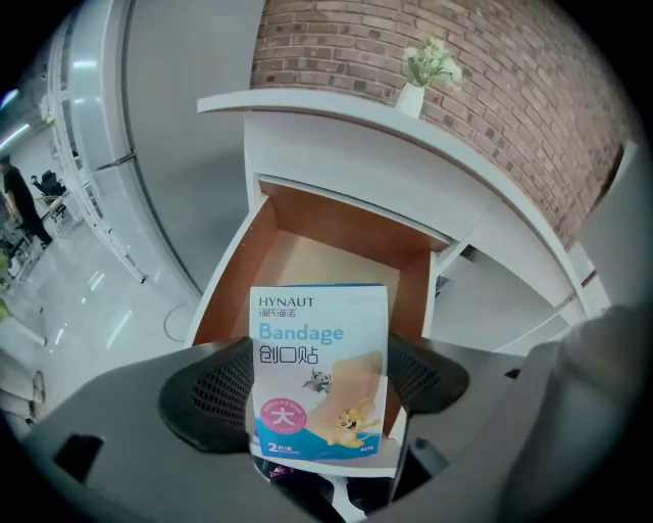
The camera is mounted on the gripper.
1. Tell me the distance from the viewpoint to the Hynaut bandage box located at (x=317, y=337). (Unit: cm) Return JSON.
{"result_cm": 8.0}
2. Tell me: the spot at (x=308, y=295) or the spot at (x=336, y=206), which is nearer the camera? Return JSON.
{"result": "spot at (x=308, y=295)"}
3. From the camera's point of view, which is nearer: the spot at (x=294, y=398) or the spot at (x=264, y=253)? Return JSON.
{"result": "spot at (x=294, y=398)"}
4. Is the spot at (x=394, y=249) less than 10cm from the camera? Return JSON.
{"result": false}
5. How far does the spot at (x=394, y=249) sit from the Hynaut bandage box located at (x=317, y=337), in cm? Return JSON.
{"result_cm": 22.1}
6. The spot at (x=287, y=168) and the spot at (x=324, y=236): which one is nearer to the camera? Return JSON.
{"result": "spot at (x=287, y=168)"}
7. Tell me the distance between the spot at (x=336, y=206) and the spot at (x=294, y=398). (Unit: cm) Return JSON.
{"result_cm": 21.1}
